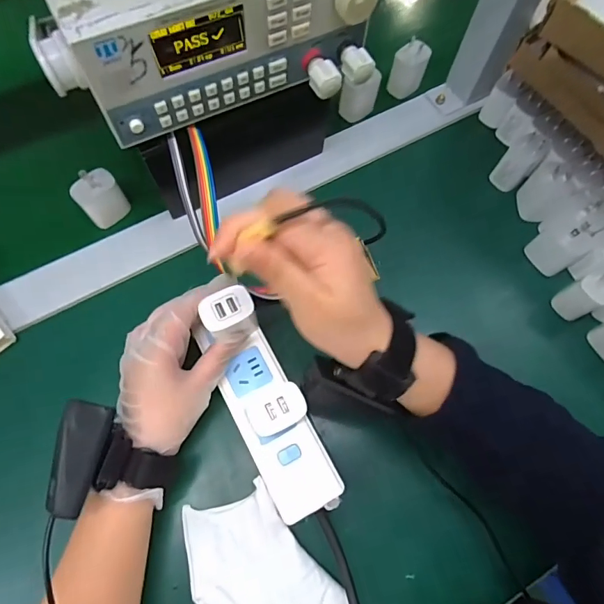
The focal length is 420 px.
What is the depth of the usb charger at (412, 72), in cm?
48.7
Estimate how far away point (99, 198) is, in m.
0.41
